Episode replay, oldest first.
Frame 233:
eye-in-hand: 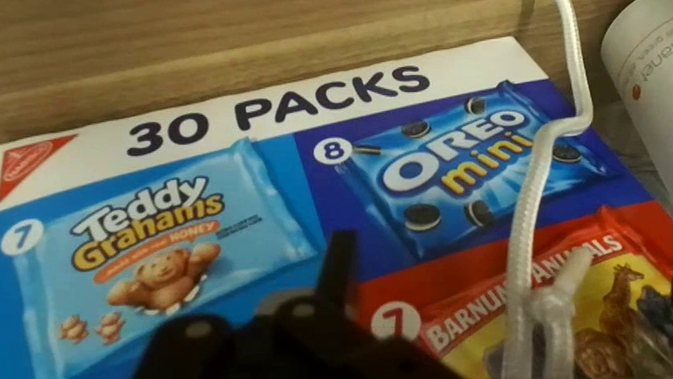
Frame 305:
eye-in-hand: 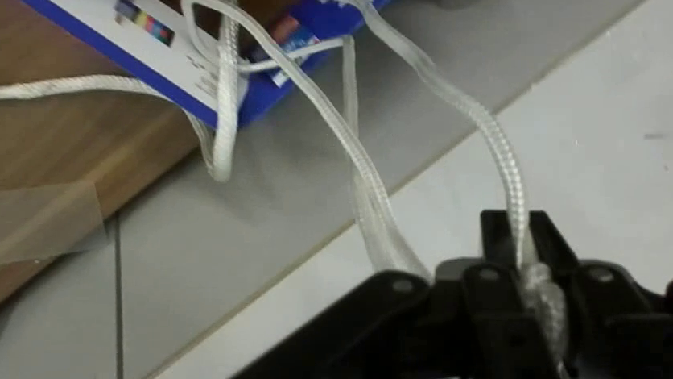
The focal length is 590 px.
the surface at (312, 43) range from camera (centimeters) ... 42.9
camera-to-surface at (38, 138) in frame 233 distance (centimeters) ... 26.4
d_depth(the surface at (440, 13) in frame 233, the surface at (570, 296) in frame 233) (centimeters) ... 10.0
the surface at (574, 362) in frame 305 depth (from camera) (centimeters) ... 12.4
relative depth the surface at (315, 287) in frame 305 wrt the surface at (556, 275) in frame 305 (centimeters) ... 36.1
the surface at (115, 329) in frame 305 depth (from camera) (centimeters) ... 61.8
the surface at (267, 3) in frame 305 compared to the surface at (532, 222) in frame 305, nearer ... surface at (532, 222) in frame 305
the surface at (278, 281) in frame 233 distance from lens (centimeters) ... 19.6
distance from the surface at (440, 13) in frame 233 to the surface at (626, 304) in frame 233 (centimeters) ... 15.7
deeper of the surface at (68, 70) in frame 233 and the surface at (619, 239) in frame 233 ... surface at (68, 70) in frame 233
